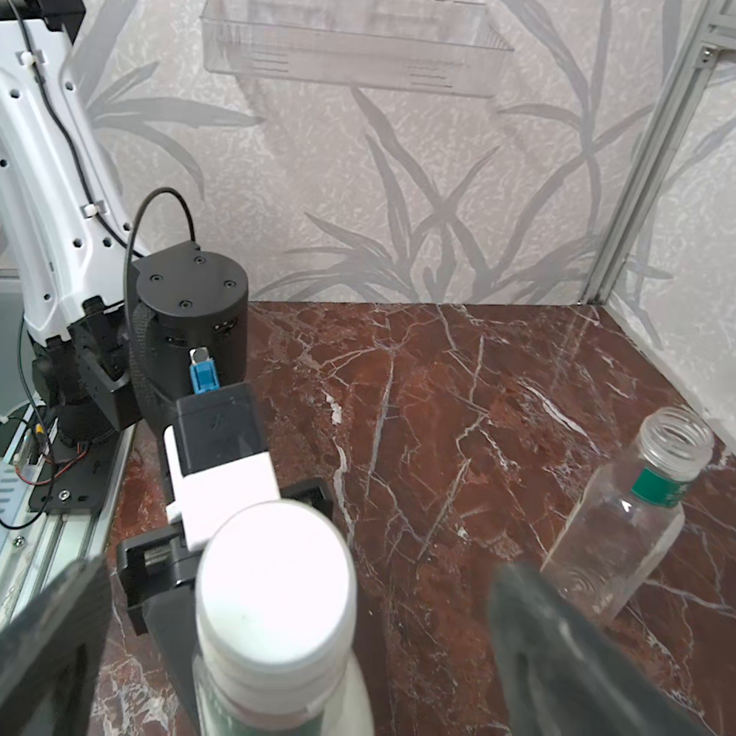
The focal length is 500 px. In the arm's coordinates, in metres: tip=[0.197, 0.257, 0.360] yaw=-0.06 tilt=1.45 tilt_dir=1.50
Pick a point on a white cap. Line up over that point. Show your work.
White cap: pixel (275, 567)
Where the gripper would land: (291, 652)
Error right in the image: about -0.005 m
Error up in the image: about 0.017 m
Image right, in the arm's axes = (cos(yaw), sin(yaw)) = (cos(-0.06), sin(-0.06)) = (0.998, -0.060)
Image up, in the arm's axes = (-sin(yaw), cos(yaw)) = (0.060, 0.998)
Move = error right * image right + error up * image up = -0.005 * (0.998, -0.060) + 0.017 * (0.060, 0.998) = (-0.004, 0.017) m
New position = tip + move = (0.197, 0.257) + (-0.004, 0.017) = (0.193, 0.274) m
Length of the move = sqrt((-0.004)^2 + 0.017^2) = 0.017 m
Lined up before the move (within 0.02 m)? 0.017 < 0.02, so yes
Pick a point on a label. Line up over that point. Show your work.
Label: pixel (660, 490)
Where the gripper would land: (291, 652)
Error right in the image: about 0.266 m
Error up in the image: about 0.170 m
Image right, in the arm's axes = (cos(yaw), sin(yaw)) = (cos(-0.06), sin(-0.06)) = (0.998, -0.060)
Image up, in the arm's axes = (-sin(yaw), cos(yaw)) = (0.060, 0.998)
Move = error right * image right + error up * image up = 0.266 * (0.998, -0.060) + 0.170 * (0.060, 0.998) = (0.276, 0.154) m
New position = tip + move = (0.197, 0.257) + (0.276, 0.154) = (0.473, 0.411) m
Length of the move = sqrt(0.276^2 + 0.154^2) = 0.316 m
Lined up before the move (within 0.02 m)? 0.316 >= 0.02, so no
